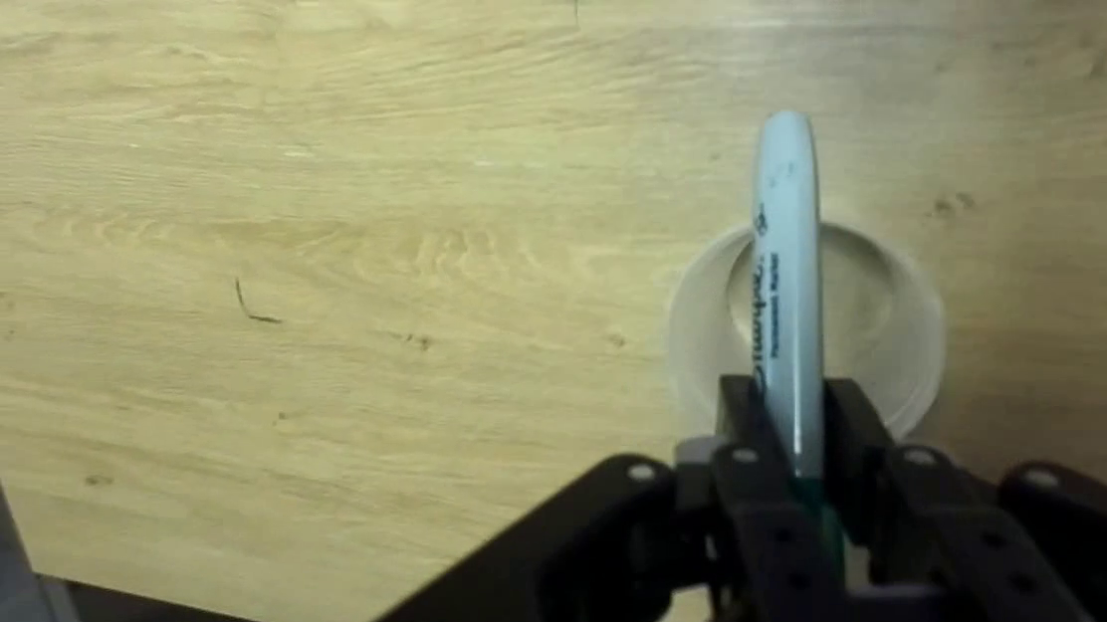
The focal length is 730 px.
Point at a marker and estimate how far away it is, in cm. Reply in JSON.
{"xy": [789, 269], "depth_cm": 16.0}
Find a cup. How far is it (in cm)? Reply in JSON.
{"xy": [902, 348], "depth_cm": 33.6}
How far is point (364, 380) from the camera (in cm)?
46.2
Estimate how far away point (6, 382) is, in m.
0.55
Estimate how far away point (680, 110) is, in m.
0.35
